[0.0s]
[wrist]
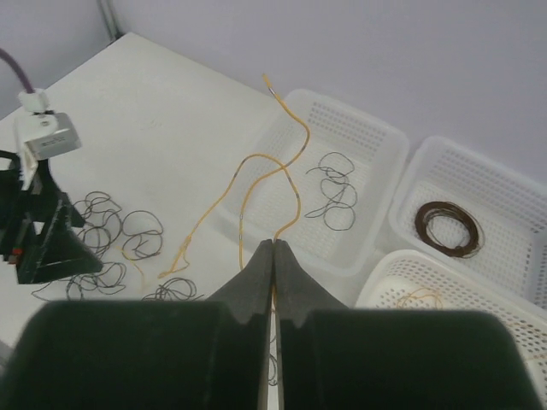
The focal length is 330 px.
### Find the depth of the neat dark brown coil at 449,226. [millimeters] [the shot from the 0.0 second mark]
About 684mm.

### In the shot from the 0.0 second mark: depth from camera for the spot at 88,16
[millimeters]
Looks like 838mm.

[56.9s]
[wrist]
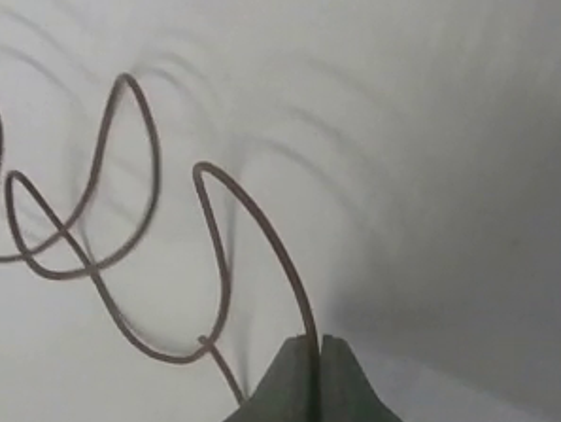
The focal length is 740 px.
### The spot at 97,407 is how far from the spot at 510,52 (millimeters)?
Straight line: 152mm.

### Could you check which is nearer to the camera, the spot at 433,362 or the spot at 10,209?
It looks like the spot at 433,362 is nearer.

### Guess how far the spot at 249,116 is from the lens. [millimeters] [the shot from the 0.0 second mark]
784mm or so.

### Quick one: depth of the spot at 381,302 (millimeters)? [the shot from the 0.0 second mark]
I'd estimate 592mm.

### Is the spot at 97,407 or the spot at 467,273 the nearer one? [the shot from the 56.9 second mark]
The spot at 467,273 is closer.

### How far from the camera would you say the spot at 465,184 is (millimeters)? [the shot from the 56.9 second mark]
The spot at 465,184 sits about 136mm away.

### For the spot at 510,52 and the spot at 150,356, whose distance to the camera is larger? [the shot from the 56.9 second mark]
I think the spot at 150,356.

